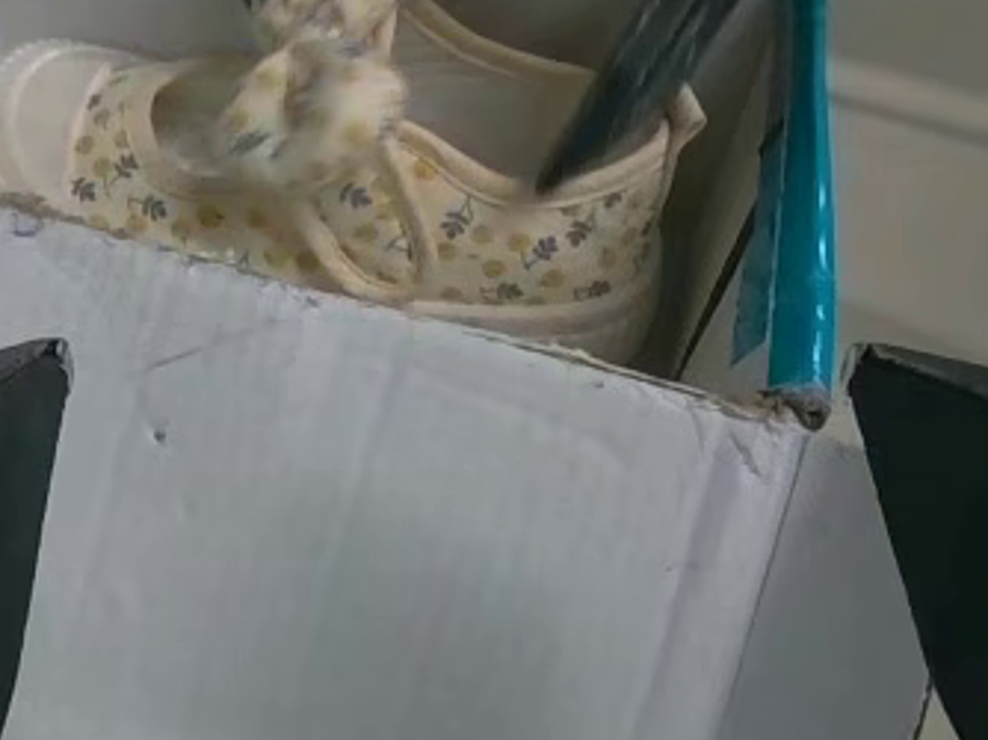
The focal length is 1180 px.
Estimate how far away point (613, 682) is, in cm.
13.9
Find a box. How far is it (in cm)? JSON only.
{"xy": [442, 634], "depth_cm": 14.2}
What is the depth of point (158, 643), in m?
0.146
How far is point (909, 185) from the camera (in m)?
0.339
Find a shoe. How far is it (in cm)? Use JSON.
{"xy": [356, 161], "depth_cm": 21.0}
